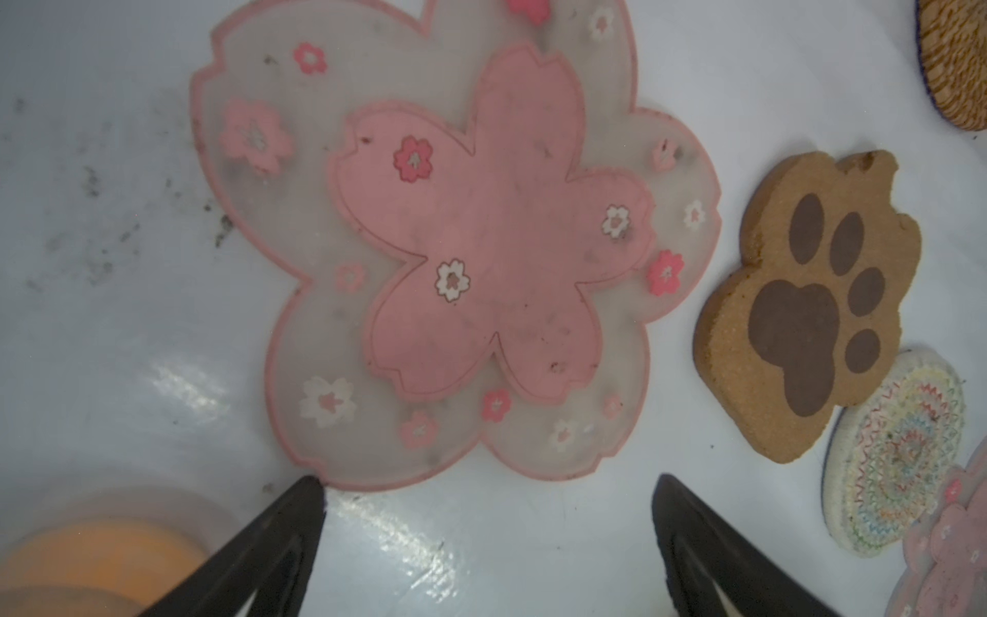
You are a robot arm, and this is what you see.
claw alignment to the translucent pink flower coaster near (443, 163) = left: 0.011m and up: 0.076m
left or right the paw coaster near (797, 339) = right
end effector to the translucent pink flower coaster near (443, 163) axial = 0.040m
